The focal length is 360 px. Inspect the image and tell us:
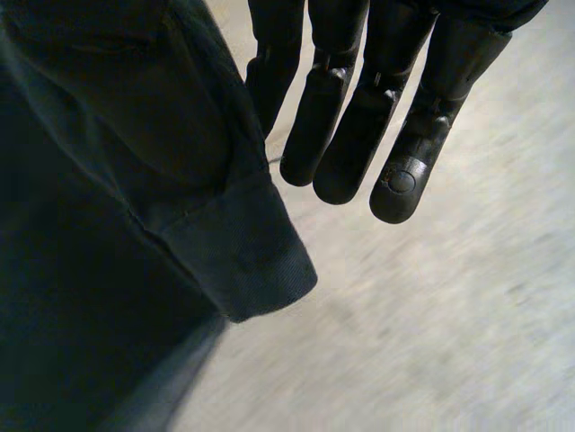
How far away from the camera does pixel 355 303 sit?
1.839 feet

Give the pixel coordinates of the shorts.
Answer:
[99, 235]

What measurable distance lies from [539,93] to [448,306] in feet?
1.824

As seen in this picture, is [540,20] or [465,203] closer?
[465,203]

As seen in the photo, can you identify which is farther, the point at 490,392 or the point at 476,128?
the point at 476,128

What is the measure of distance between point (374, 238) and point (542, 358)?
1.113ft

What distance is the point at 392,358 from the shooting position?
0.541 meters

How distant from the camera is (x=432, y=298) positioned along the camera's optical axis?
1.923 ft

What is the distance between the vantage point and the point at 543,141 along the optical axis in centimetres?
74.2

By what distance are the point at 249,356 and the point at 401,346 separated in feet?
0.773

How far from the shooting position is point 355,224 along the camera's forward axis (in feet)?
1.997

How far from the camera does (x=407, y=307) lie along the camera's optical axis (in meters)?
0.572

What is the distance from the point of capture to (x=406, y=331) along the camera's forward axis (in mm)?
559

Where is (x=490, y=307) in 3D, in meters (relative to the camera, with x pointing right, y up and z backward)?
(0.353, -0.161, -0.599)

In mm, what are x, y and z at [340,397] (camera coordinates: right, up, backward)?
(82, -267, -511)

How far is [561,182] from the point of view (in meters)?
0.714

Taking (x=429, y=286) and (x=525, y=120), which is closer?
(x=429, y=286)

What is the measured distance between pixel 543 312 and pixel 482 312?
4.68 inches
